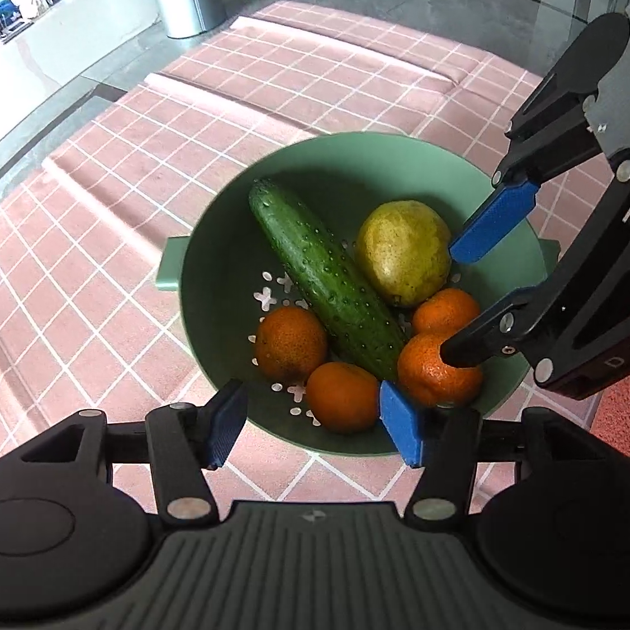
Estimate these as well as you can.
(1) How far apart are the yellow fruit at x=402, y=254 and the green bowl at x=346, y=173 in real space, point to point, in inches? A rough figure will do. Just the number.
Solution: 3
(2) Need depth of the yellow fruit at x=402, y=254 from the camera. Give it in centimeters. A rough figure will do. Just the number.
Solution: 24
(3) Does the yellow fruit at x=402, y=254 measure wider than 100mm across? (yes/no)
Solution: No
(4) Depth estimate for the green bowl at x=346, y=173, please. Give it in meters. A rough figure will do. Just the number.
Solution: 0.27
